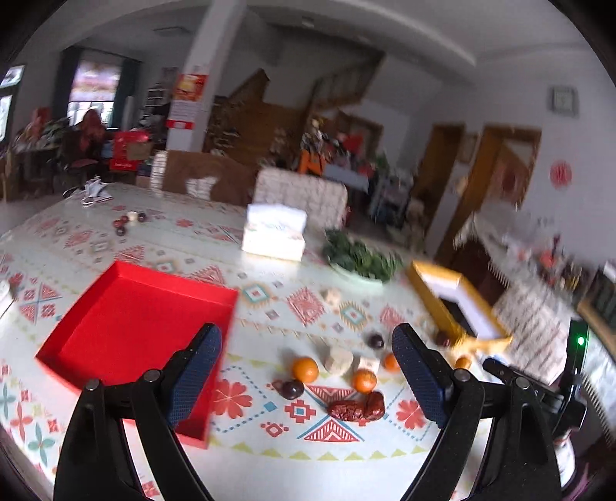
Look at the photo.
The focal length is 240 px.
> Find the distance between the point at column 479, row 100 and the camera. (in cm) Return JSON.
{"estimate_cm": 207.7}
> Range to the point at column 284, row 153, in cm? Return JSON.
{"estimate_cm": 327.1}
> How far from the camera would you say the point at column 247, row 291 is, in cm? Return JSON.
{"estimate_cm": 40.9}
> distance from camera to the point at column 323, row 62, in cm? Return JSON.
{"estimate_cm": 361.9}
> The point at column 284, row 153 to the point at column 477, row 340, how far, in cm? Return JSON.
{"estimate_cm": 345.5}
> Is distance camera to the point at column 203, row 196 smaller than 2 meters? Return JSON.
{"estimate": true}
